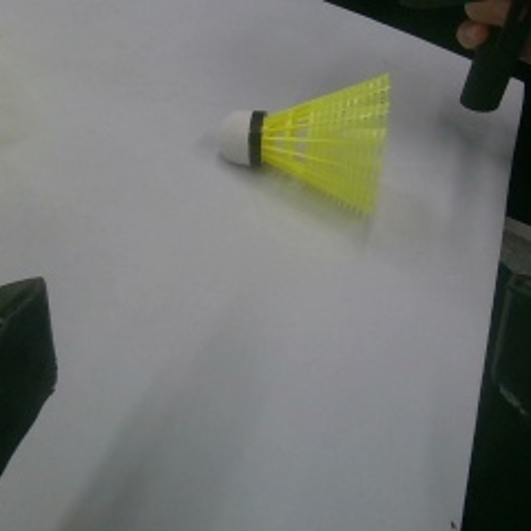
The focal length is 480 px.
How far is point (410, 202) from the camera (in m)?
0.26
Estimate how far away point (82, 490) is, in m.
0.13
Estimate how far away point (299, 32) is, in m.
0.39
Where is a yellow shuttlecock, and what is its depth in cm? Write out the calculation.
Pixel: (317, 138)
Edges: (223, 121), (383, 146)
Apparent span = sqrt((383 - 223)^2 + (146 - 121)^2) = 162 px
True span: about 7.6 cm
Depth = focal length * true span / apparent span = 480 * 7.6 / 162 = 22.5 cm
